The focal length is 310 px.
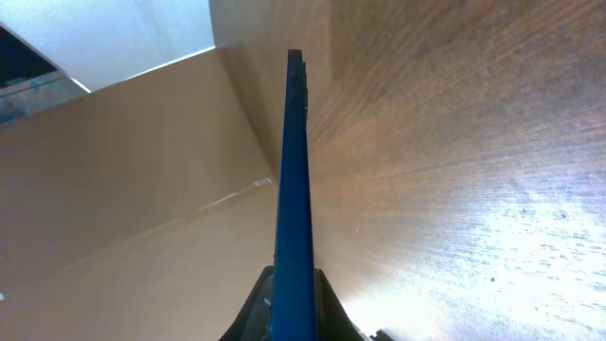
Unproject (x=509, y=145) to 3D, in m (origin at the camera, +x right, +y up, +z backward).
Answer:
(0.104, 0.012, -0.151)

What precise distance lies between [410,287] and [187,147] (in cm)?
69.1

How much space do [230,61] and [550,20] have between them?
0.793 metres

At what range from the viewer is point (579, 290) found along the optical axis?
0.484 ft

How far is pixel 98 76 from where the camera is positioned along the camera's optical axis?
76.2cm

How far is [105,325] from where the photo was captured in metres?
0.772

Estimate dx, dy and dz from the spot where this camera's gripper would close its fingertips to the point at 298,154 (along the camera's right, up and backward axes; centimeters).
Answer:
(0.0, 4.0, -0.9)

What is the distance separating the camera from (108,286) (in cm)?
78.0

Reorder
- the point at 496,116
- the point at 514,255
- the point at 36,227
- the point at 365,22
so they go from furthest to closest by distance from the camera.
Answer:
the point at 36,227, the point at 365,22, the point at 514,255, the point at 496,116

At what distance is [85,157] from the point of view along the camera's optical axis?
0.787 metres

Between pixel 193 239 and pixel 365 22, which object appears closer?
pixel 365 22

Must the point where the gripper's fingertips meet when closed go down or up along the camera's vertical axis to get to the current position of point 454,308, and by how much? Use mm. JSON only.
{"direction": "down", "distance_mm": 85}

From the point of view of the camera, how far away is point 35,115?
772 millimetres

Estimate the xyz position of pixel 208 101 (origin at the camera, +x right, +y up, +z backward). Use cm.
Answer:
(-25.6, 18.9, -86.0)

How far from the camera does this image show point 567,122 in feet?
0.403

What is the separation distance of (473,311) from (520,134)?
15.9 centimetres

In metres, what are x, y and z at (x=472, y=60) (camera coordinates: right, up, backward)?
(0.085, 0.054, -0.151)

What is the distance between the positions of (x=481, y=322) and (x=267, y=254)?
0.679 meters

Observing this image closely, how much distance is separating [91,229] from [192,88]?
1.485 ft

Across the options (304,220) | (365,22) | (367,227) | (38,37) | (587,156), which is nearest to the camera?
(304,220)

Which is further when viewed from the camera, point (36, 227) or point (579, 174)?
point (36, 227)

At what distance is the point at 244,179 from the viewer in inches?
34.04

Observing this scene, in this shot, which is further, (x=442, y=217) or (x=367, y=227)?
(x=367, y=227)

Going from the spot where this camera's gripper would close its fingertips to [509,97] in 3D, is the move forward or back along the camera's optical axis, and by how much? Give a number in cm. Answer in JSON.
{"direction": "forward", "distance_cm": 4.6}

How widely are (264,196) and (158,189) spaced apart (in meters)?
0.283

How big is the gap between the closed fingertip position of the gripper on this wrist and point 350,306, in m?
0.631

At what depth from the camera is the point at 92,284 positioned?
0.775m
